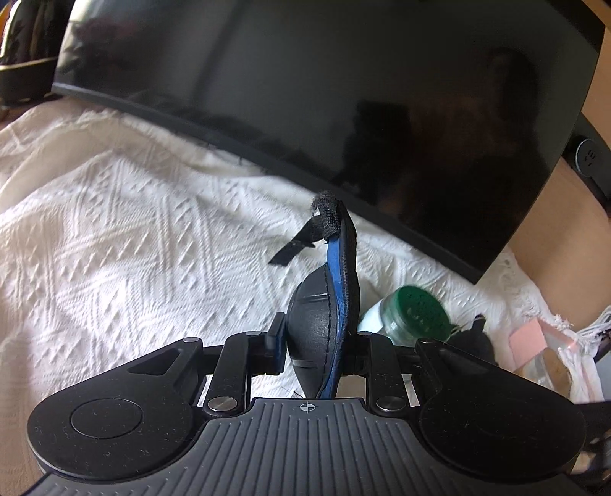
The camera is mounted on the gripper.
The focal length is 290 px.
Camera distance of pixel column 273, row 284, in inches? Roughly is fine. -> 9 in
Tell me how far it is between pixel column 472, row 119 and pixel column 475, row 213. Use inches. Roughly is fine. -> 4 in
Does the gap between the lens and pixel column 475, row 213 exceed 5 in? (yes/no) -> yes
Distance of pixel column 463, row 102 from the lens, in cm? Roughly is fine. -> 21 cm
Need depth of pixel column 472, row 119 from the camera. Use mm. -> 220 mm
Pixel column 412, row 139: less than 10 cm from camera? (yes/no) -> no
